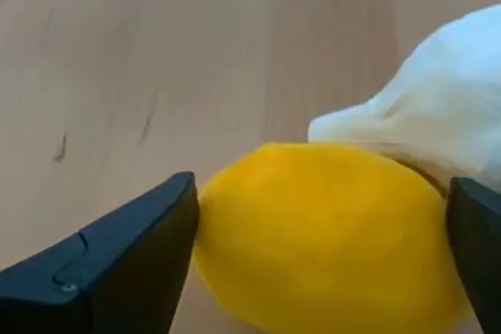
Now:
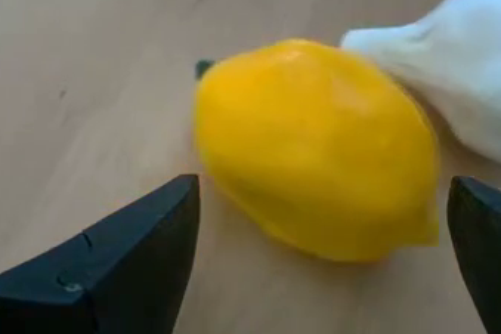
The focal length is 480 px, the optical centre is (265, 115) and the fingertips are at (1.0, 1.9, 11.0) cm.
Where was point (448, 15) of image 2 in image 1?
[413, 85]
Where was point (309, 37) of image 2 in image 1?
[272, 136]
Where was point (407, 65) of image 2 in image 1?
[387, 144]
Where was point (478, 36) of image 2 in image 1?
[455, 106]
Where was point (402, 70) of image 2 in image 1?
[383, 148]
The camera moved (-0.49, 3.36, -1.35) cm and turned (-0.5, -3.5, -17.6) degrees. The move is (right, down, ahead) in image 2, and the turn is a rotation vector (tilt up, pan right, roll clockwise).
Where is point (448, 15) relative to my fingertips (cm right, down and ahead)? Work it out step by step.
In image 1: (413, 85)
Lens distortion: small
With the camera's turn undone = (413, 85) rotated by (0.5, 3.5, 17.6) degrees = (448, 132)
Shift in y = 132 − 15 = 117 px
Pixels from centre = 132 − 115 = 17 px
Depth = (focal length × move down − pixels from centre × move ahead) ÷ shift = (480 × 3.36 − 17 × (-1.35)) ÷ 117 = (1612.8 − (-22.95)) ÷ 117 = 1635.75 ÷ 117 = 14.0 cm
Right of the camera = (x − centre x) × depth ÷ focal length = (448 − 265) × 14.0 ÷ 480 = 5.3 cm
Down from the camera = (y − centre y) × depth ÷ focal length = (15 − 115) × 14.0 ÷ 480 = -2.9 cm
Offset = (right, down, depth) − fingertips = (5.3, -2.9, 14.0) − (1.0, 1.9, 11.0) = (4.3, -4.8, 3.0) cm
Between the fingers? no
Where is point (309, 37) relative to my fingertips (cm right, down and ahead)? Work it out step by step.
In image 1: (272, 136)
Lens distortion: small
With the camera's turn undone = (272, 136) rotated by (0.5, 3.5, 17.6) degrees = (295, 138)
Shift in y = 138 − 37 = 101 px
Pixels from centre = 138 − 115 = 23 px
Depth = (focal length × move down − pixels from centre × move ahead) ÷ shift = (480 × 3.36 − 23 × (-1.35)) ÷ 101 = (1612.8 − (-31.05)) ÷ 101 = 1643.85 ÷ 101 = 16.3 cm
Right of the camera = (x − centre x) × depth ÷ focal length = (309 − 265) × 16.3 ÷ 480 = 1.5 cm
Down from the camera = (y − centre y) × depth ÷ focal length = (37 − 115) × 16.3 ÷ 480 = -2.6 cm
Offset = (right, down, depth) − fingertips = (1.5, -2.6, 16.3) − (1.0, 1.9, 11.0) = (0.5, -4.5, 5.3) cm
Between the fingers? no
